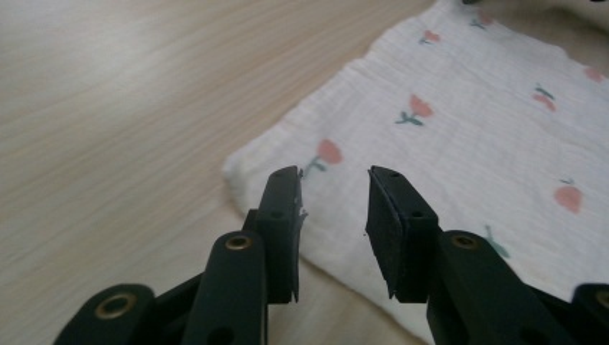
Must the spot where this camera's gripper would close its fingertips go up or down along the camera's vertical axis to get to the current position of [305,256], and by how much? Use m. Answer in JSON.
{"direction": "down", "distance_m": 0.029}

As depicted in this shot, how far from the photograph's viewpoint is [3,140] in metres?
0.143

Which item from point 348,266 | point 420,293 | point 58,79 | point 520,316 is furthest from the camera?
point 58,79

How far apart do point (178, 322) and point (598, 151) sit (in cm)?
27.1

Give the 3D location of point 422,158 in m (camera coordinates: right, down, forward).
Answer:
(0.068, -0.008, 0.178)

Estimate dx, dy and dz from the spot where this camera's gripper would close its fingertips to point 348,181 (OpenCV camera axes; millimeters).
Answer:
(13, -3, 48)

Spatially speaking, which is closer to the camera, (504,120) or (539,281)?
(539,281)

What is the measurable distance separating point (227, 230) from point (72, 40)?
152mm

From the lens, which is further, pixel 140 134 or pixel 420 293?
pixel 140 134

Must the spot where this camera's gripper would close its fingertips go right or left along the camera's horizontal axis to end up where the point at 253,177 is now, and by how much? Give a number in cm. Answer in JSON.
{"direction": "left", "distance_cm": 3.5}

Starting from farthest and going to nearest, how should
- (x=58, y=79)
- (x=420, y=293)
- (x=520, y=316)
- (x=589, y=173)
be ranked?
(x=589, y=173), (x=58, y=79), (x=420, y=293), (x=520, y=316)

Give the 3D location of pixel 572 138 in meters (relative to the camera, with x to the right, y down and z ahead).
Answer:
(0.183, -0.023, 0.212)

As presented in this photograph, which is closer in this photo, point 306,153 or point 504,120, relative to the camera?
point 306,153

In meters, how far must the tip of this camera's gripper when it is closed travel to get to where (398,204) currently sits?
0.036

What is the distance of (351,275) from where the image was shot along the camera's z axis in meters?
0.136

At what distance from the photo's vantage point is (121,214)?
0.134 m

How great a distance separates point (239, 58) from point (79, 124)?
9.6 centimetres

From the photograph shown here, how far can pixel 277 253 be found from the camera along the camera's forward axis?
73 mm

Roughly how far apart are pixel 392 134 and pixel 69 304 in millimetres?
171

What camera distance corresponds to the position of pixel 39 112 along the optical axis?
153 millimetres

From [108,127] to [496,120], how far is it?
23.3cm

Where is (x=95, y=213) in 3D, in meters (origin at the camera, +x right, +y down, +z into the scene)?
(-0.089, 0.017, 0.132)

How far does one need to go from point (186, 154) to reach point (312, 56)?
110 mm

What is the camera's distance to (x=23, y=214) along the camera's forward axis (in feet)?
0.418

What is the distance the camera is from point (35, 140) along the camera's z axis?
146 millimetres

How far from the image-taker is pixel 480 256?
64 millimetres

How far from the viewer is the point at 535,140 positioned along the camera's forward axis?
204 mm
